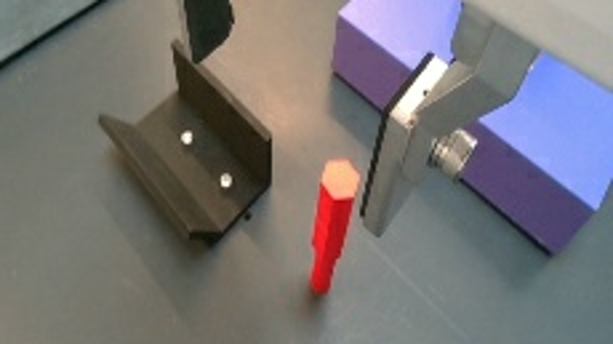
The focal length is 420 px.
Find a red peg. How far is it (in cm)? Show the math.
Pixel: (329, 225)
Edges: (314, 223), (345, 229)
Apparent size = sqrt((345 - 314)^2 + (229 - 223)^2) = 32 px
Real size: about 2.0 cm
Distance from the camera = focal length * real size / apparent size = 420 * 2.0 / 32 = 26.2 cm
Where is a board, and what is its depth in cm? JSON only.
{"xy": [561, 137], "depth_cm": 31.5}
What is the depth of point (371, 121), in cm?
39.3
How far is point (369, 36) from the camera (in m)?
0.36
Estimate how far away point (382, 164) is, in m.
0.12
